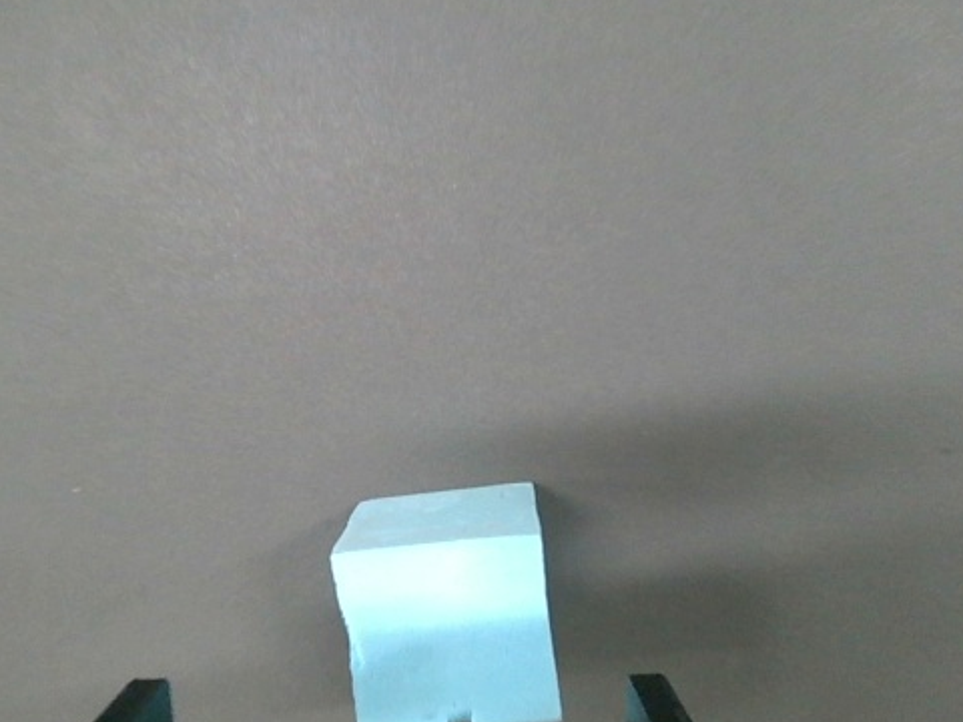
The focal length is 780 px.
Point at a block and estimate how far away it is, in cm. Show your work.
Location: (450, 616)
Endpoints: (343, 625), (549, 602)
Apparent size = √((549 − 343)² + (625 − 602)²) = 207 px
Actual size ≈ 5.7 cm
Depth = focal length × actual size / apparent size = 780 × 5.7 / 207 = 21.5 cm
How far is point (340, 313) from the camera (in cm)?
26.8
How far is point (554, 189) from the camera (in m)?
0.26
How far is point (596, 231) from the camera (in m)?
0.26
